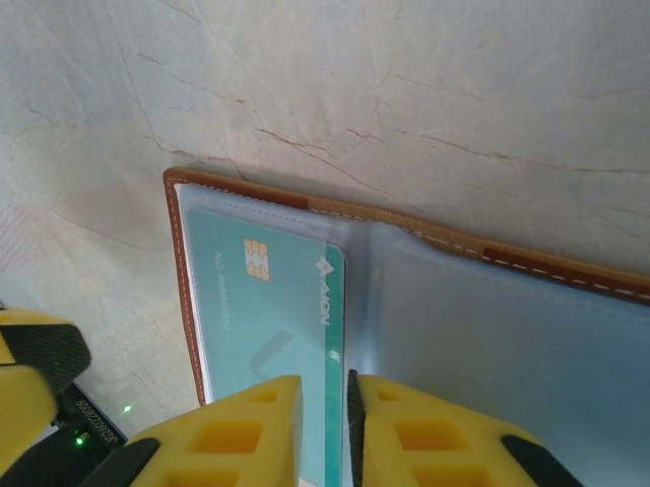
Q: am i right that point (326, 408) is further from camera than point (557, 52)
A: Yep
Q: Compute the depth of point (425, 262) in camera coordinates. Roughly is fine.
A: 8 centimetres
Q: Which one's further back, point (41, 146) or point (562, 302)?
A: Point (41, 146)
Q: From the camera, how far is point (545, 187)? Roughly is fine.
A: 7 centimetres
Q: What depth does the camera see point (596, 178) at? Roughly is fine.
A: 6 centimetres
